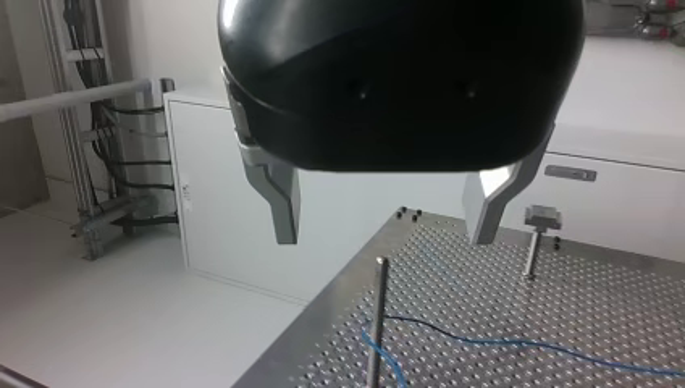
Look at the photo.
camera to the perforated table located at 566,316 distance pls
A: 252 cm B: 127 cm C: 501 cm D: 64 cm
D

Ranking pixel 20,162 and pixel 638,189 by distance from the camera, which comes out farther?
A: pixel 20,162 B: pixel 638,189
A

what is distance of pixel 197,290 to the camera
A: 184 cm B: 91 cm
A

